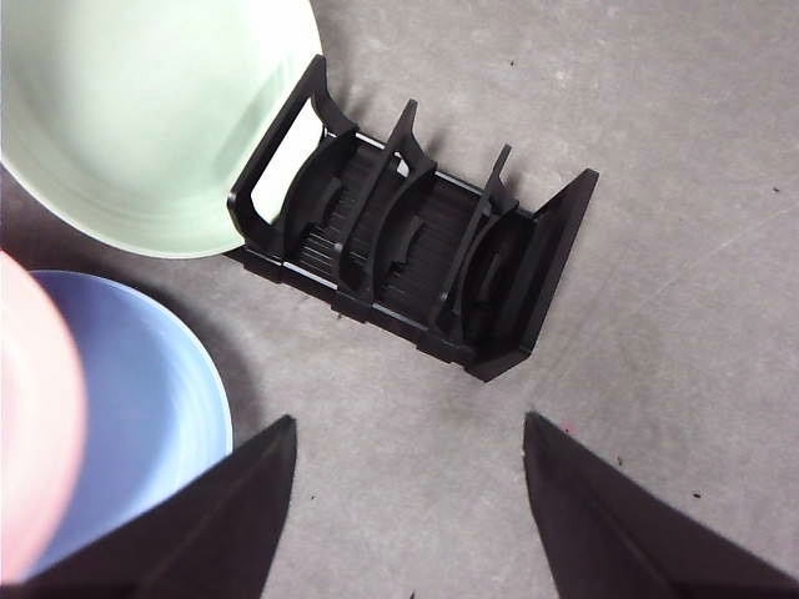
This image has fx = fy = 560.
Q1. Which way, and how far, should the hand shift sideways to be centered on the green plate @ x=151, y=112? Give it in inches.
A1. 5.4 in left.

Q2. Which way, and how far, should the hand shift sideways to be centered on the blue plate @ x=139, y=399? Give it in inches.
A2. 5.9 in left.

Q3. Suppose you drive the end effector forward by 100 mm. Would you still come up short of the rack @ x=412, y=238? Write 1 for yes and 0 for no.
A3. 1

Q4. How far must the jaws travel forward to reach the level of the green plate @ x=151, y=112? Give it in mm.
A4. 214 mm.

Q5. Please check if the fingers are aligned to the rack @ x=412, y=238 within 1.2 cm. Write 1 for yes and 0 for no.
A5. 0

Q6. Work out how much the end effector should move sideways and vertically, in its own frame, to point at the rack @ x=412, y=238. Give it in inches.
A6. 0.1 in right / 0.9 in down.

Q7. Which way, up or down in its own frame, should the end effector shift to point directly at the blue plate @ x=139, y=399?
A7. Down.

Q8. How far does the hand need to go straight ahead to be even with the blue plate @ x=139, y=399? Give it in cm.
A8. 16.5 cm.

